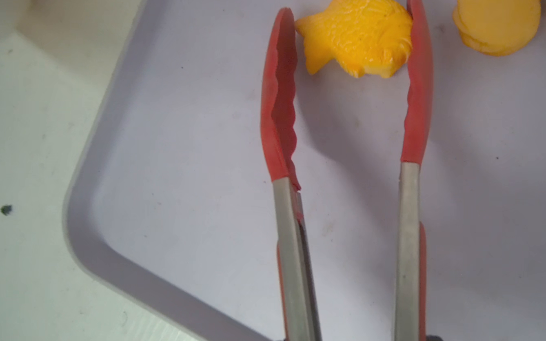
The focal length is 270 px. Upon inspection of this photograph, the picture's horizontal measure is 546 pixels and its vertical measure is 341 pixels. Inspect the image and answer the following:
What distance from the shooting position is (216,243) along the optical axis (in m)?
0.16

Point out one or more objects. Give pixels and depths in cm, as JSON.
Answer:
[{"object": "fish cookie", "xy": [355, 35], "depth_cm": 12.9}, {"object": "lavender tray", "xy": [522, 241], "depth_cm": 10.6}]

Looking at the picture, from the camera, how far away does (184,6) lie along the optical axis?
18.2 cm

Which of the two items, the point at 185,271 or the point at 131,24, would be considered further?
the point at 131,24

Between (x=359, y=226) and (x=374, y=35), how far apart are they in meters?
0.09

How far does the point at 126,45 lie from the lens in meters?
0.19

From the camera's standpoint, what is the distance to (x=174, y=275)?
0.542 feet

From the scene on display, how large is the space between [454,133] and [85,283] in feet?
0.73

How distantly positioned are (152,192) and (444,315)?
170 millimetres

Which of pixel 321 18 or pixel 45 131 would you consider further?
pixel 45 131

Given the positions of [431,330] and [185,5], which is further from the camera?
[185,5]

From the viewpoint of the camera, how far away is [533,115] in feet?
0.36

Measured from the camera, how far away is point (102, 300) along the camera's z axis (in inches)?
7.13

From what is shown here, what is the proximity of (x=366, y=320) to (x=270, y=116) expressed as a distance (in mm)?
103

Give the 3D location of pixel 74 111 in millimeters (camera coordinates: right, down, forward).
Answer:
(-116, -31, 201)

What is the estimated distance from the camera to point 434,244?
0.12m

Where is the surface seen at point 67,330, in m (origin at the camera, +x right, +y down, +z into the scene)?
(-0.118, 0.090, 0.187)

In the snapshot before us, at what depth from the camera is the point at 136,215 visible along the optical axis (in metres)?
0.18
